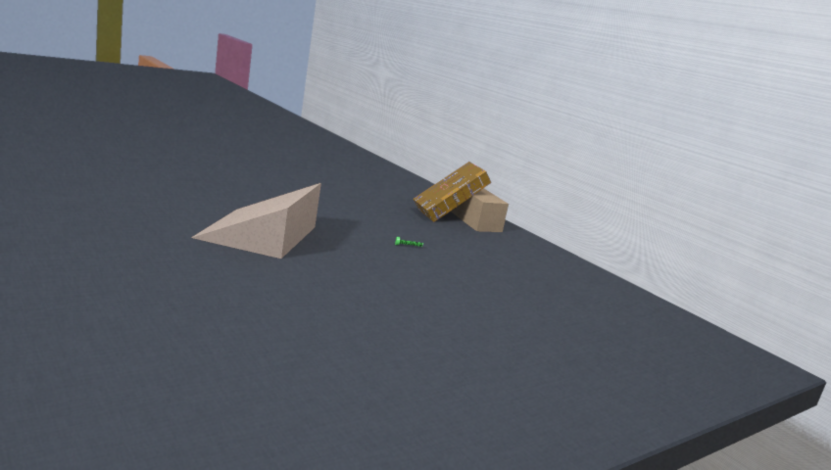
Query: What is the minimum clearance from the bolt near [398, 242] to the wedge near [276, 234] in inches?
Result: About 3.8 in.
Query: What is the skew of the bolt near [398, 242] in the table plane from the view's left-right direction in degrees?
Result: About 5 deg.
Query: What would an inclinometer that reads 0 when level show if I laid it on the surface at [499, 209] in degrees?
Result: About 89 deg.
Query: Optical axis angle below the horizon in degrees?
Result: About 18 deg.
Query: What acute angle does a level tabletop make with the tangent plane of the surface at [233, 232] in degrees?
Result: About 90 deg.
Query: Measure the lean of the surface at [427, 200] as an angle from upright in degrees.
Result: About 51 deg.
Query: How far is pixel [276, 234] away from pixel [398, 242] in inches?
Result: About 6.2 in.
